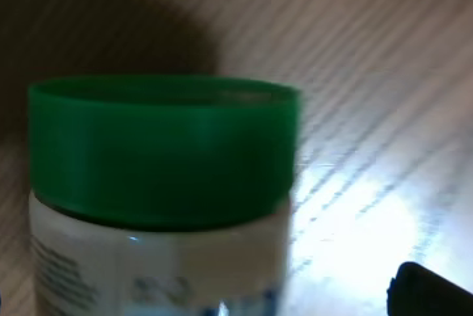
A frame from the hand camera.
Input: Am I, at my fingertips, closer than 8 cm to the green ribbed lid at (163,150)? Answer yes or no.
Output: yes
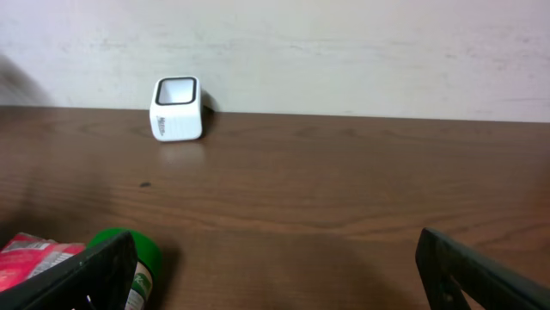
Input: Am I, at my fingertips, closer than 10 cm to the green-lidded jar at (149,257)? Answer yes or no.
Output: no
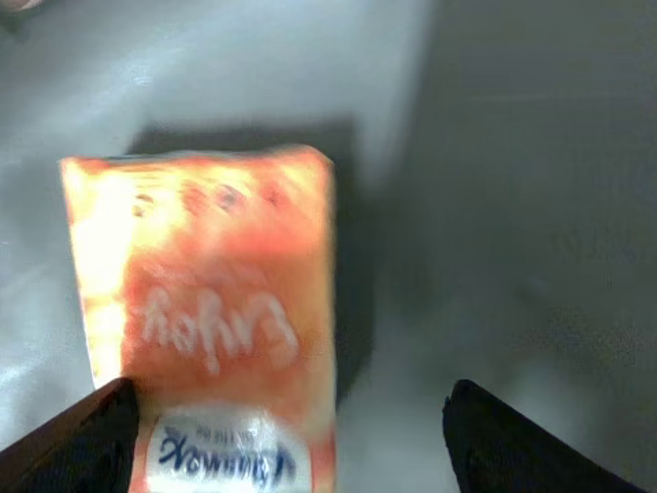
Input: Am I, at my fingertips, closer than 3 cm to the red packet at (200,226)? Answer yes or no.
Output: no
